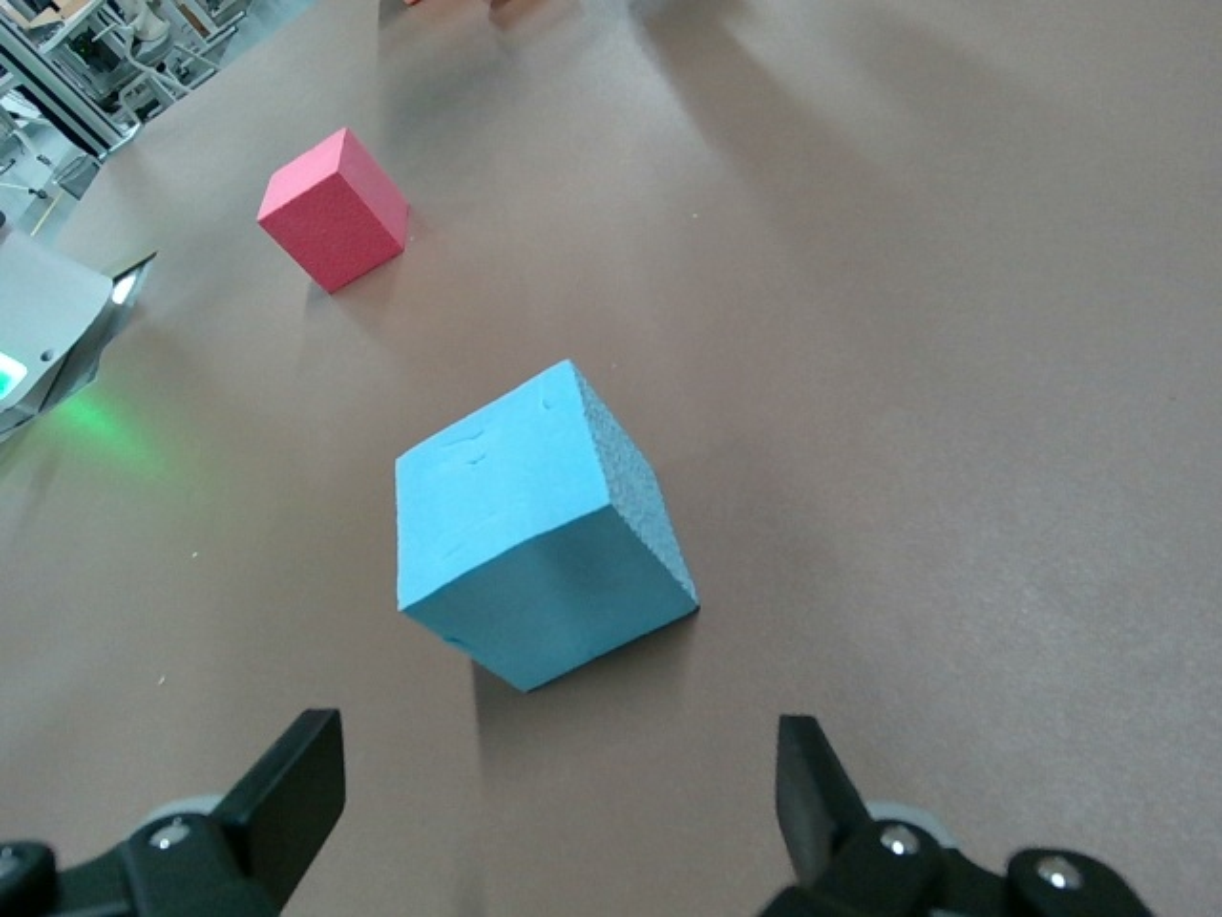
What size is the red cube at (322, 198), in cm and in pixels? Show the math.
Physical size ≈ 8.1 cm
Opposite edges: (292, 160), (377, 266)
Size in the image = √((377 − 292)² + (266 − 160)²) = 136 px
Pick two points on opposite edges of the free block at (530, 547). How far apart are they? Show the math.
Physical size ≈ 8.1 cm
Opposite edges: (466, 419), (587, 662)
Size in the image = √((587 − 466)² + (662 − 419)²) = 271 px
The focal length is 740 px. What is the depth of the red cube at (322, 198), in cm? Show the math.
Depth = focal length × physical size ÷ size in the image = 740 × 8.1 ÷ 136 = 44.1 cm
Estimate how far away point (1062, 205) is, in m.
0.249
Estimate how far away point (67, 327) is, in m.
0.610
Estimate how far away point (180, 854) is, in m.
0.100
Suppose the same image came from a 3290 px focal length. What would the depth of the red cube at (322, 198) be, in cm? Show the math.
Depth = focal length × physical size ÷ size in the image = 3290 × 8.1 ÷ 136 = 195.9 cm
